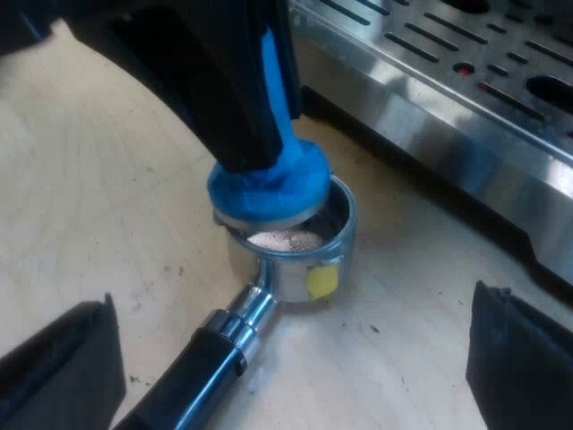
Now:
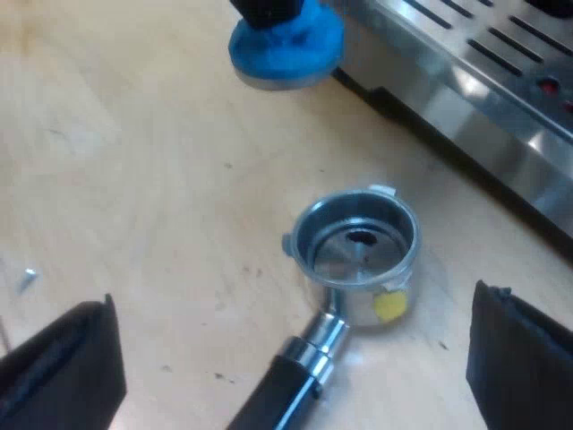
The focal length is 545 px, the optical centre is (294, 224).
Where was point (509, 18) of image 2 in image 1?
[425, 14]
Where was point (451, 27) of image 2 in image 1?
[368, 23]
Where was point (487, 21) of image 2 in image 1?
[403, 18]
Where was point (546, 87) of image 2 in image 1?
[462, 71]
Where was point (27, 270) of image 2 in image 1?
out of view
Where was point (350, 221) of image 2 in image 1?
hidden
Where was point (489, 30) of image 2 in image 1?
[405, 25]
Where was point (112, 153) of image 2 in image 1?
[24, 162]
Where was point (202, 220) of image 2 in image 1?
[120, 223]
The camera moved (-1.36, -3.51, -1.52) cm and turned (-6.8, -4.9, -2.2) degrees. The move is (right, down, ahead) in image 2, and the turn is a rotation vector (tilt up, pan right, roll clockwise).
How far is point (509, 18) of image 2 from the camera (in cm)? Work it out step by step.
In image 1: (425, 14)
Lens distortion: small
With the camera's turn undone = (425, 14) rotated by (6.8, 4.9, 2.2) degrees = (494, -64)
Parallax in y = -64 - 18 = -82 px
Pixels from centre = -64 - 224 = -288 px
Depth = (focal length · move down - pixels from centre · move ahead) / parallax = (545 · (-3.51) - (-288) · (-1.52)) / (-82) = (-1912.95 - 437.76) / (-82) = -2350.71 / (-82) = 28.7 cm
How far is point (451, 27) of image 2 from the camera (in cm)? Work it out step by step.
In image 1: (368, 23)
Lens distortion: small
With the camera's turn undone = (368, 23) rotated by (6.8, 4.9, 2.2) degrees = (431, -54)
Parallax in y = -54 - 27 = -81 px
Pixels from centre = -54 - 224 = -278 px
Depth = (focal length · move down - pixels from centre · move ahead) / parallax = (545 · (-3.51) - (-278) · (-1.52)) / (-81) = (-1912.95 - 422.56) / (-81) = -2335.51 / (-81) = 28.8 cm
